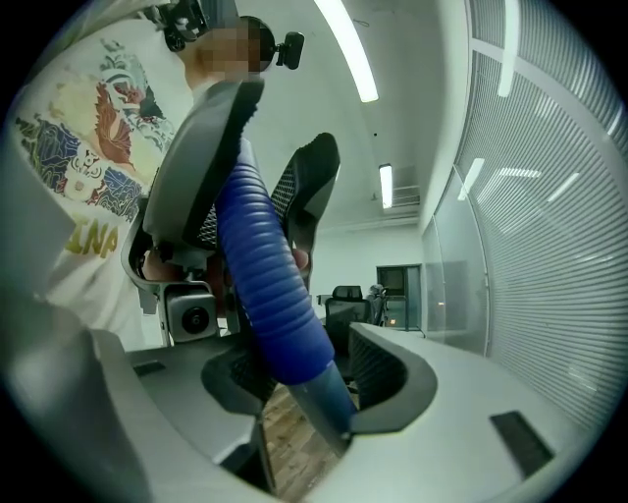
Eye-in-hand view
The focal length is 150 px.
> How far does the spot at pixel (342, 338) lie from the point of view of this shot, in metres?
I'd say 1.59 meters.
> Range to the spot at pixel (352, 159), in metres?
Depth: 2.93 meters.
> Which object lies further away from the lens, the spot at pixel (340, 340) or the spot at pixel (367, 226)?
The spot at pixel (367, 226) lies farther out.
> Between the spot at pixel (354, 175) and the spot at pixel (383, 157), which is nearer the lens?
The spot at pixel (383, 157) is nearer.
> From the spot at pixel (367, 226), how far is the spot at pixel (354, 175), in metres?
Close to 1.73 meters.
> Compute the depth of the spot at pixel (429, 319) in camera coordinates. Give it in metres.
Roughly 2.97 meters from the viewpoint.
